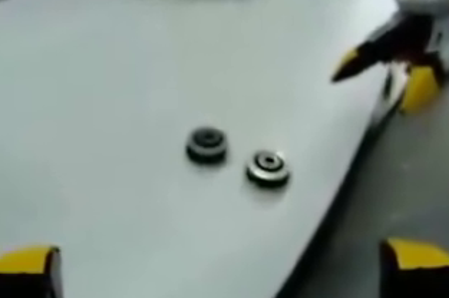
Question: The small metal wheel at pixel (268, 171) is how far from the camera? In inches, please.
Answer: It's about 10.8 inches away.

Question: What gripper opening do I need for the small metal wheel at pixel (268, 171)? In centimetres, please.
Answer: About 4.0 centimetres across.

